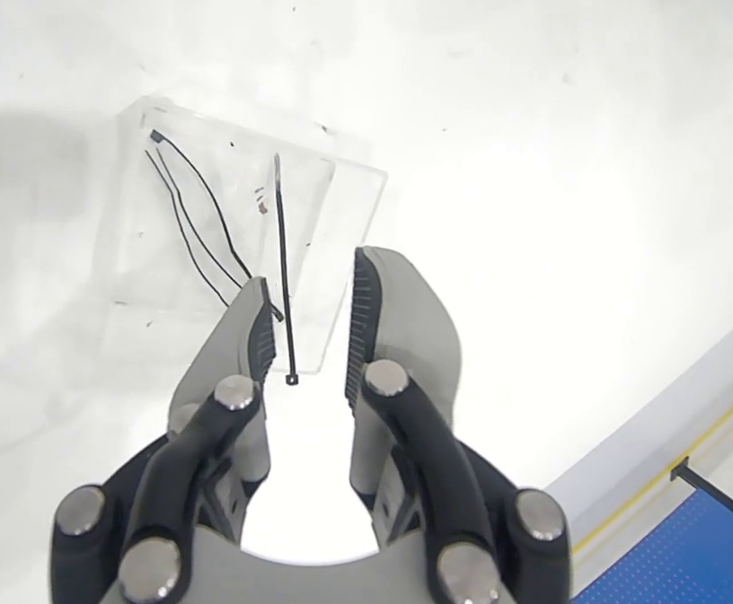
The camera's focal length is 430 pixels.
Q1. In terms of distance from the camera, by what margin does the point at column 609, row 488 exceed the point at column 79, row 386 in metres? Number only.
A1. 2.311

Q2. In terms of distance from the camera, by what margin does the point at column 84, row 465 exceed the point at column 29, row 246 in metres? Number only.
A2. 0.050

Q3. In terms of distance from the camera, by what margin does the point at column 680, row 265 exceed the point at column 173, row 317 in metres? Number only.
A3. 0.198

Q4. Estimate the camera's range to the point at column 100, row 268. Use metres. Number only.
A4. 0.159

